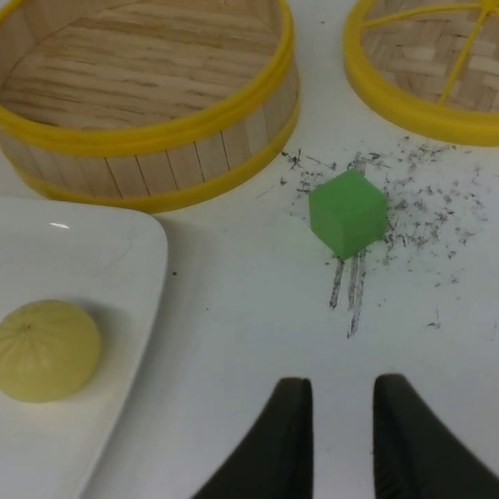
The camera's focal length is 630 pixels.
Q1. Say which is more distant from the camera: the yellow-green bun @ [44, 347] or the green cube @ [346, 203].
A1. green cube

Q2. Check whether the width of the green cube @ [346, 203] is under 100 mm.
A2. Yes.

Q3. From where this photo was taken, how far away is the basket @ [136, 91] (mm)? No need to be exact. Just the number.
A3. 453

